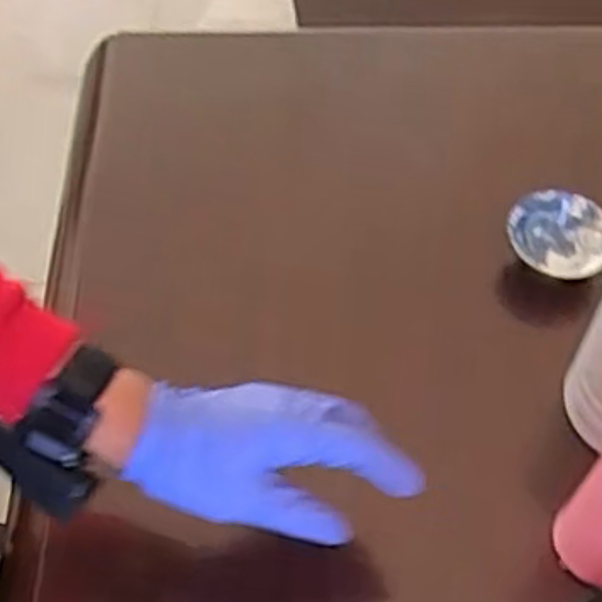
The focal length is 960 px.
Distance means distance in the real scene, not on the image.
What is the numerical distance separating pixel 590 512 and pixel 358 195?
16.52 inches

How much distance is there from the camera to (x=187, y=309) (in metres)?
0.937

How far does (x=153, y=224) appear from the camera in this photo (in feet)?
3.082

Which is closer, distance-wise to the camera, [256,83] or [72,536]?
[72,536]

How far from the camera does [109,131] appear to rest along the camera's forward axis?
93.1 centimetres

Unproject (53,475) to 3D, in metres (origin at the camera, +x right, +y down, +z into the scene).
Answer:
(-0.136, 0.096, 0.520)

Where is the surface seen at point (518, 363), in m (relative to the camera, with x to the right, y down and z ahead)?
(0.182, 0.053, 0.801)

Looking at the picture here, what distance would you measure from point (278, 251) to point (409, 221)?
130 millimetres

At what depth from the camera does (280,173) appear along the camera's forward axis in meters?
0.933

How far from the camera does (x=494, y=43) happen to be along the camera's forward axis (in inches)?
35.32

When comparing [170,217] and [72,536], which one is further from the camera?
[170,217]

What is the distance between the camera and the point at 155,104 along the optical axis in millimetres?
927

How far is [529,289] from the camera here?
30.56 inches

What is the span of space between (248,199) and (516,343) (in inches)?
11.94

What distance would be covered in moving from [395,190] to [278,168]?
0.376 ft

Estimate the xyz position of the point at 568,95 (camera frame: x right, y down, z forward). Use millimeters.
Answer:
(247, -188, 895)

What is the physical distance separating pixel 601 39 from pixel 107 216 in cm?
49.0

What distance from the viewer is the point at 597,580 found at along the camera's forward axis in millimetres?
602

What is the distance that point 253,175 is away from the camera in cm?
93.7

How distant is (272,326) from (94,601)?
312 millimetres

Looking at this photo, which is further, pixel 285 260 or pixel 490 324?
pixel 285 260
